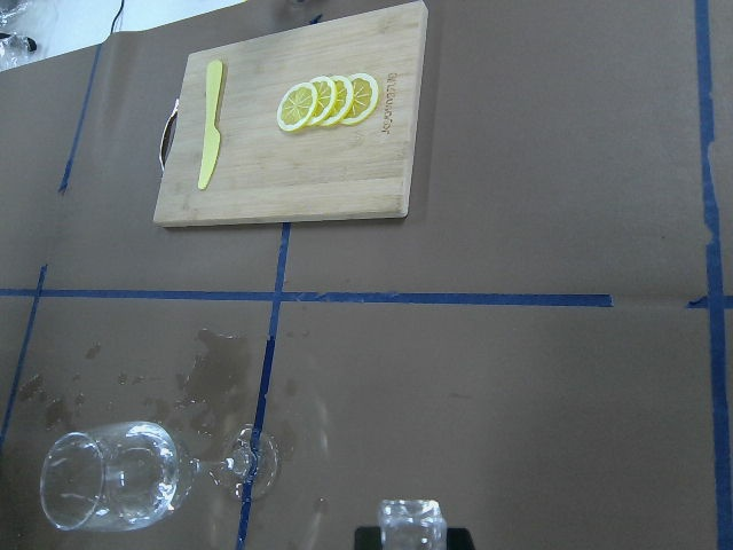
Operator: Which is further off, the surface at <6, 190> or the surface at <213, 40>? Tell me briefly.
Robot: The surface at <6, 190> is the more distant one.
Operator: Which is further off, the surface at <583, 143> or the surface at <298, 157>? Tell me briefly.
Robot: The surface at <298, 157> is the more distant one.
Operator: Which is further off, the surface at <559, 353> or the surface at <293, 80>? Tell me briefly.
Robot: The surface at <293, 80> is the more distant one.
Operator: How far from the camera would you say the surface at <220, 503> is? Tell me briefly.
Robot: 52.8 cm from the camera.
